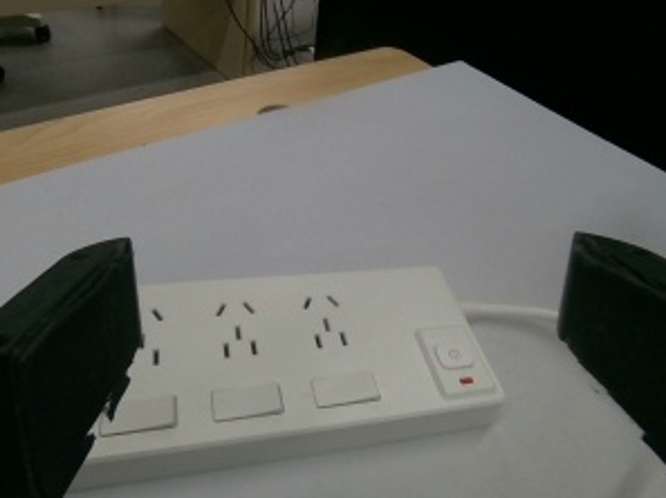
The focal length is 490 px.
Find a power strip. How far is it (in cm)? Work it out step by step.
Pixel: (303, 364)
Endpoints: (263, 278), (290, 456)
Size in the image = sqrt((290 - 263)^2 + (456 - 278)^2) = 180 px
True size ≈ 8.6 cm
Depth = focal length * true size / size in the image = 490 * 8.6 / 180 = 23.4 cm
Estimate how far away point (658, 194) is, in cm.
41.9
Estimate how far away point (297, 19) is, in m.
1.764
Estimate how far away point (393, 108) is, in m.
0.466
